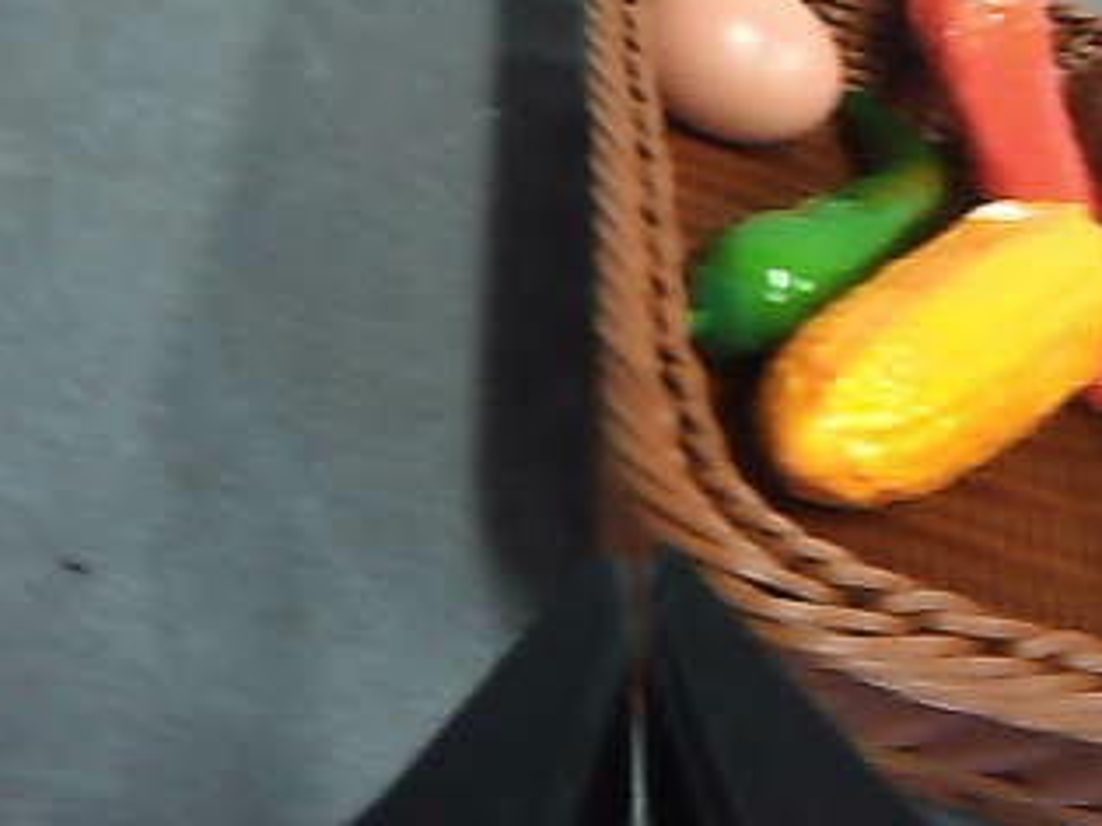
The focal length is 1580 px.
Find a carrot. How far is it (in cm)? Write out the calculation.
Position in the image: (981, 26)
Edges: (951, 98), (1059, 69)
Apparent size = sqrt((1059 - 951)**2 + (98 - 69)**2) = 112 px
Physical size ~ 3.3 cm
Distance = focal length * physical size / apparent size = 1580 * 3.3 / 112 = 46.6 cm
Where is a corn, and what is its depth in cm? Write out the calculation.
Position in the image: (967, 341)
Edges: (892, 267), (1007, 447)
Apparent size = sqrt((1007 - 892)**2 + (447 - 267)**2) = 214 px
Physical size ~ 4.4 cm
Distance = focal length * physical size / apparent size = 1580 * 4.4 / 214 = 32.5 cm
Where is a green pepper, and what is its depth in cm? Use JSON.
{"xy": [778, 264], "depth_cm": 34.2}
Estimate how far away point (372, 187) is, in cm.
37.1
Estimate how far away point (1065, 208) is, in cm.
38.2
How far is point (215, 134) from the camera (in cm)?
36.1
